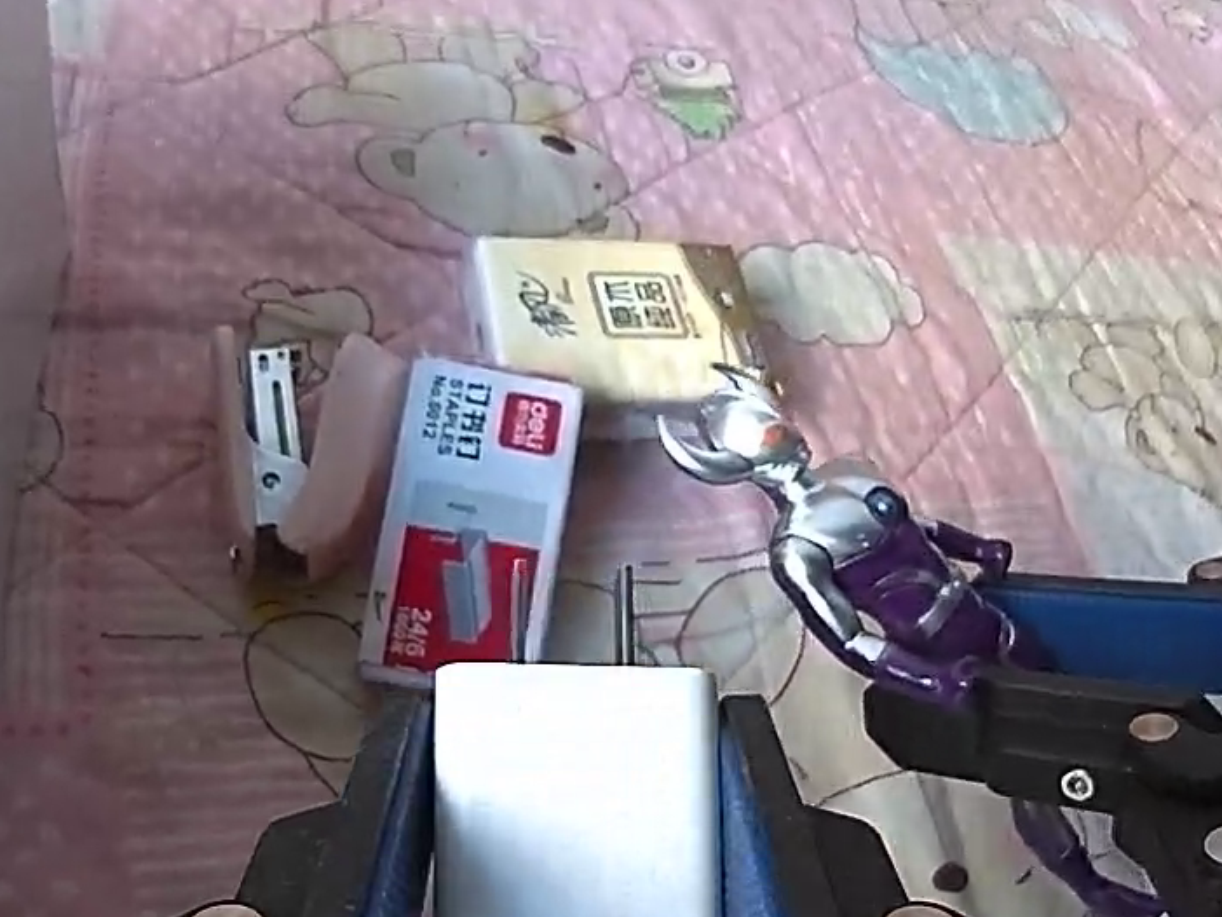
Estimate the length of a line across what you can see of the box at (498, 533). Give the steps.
Physical size ≈ 3.7 cm
Opposite edges: (384, 515), (560, 544)
Size in pixels = sqrt((560 - 384)^2 + (544 - 515)^2) = 178 px
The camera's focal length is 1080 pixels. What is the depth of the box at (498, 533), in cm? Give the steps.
Distance from the camera = focal length * physical size / size in pixels = 1080 * 3.7 / 178 = 22.4 cm
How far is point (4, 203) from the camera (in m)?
0.190
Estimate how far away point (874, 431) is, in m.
0.303
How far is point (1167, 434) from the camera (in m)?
0.336
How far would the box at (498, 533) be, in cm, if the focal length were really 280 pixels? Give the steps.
Distance from the camera = focal length * physical size / size in pixels = 280 * 3.7 / 178 = 5.8 cm
